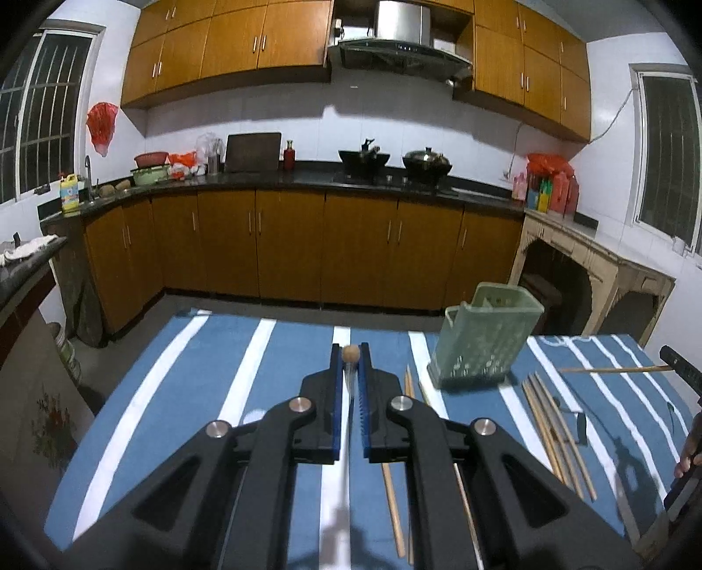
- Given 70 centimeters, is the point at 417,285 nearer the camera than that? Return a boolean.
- false
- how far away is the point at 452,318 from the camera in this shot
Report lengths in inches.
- roughly 13.7 inches
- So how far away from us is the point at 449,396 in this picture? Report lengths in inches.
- roughly 13.5 inches
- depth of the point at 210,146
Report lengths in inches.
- roughly 63.6 inches
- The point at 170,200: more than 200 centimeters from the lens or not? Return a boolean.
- false
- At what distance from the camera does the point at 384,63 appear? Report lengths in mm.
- roughly 1290 millimeters
